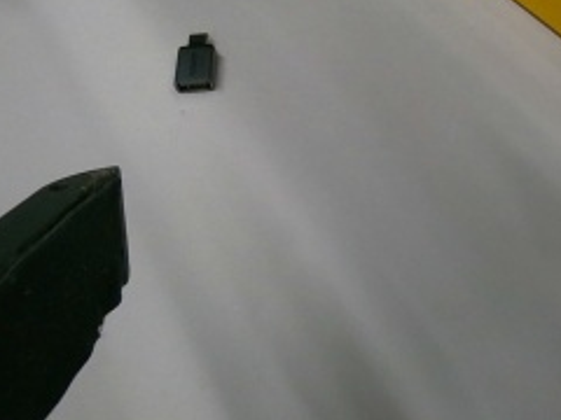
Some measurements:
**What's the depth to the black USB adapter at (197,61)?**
Approximately 195 mm.

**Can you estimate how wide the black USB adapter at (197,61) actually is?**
Approximately 14 mm.

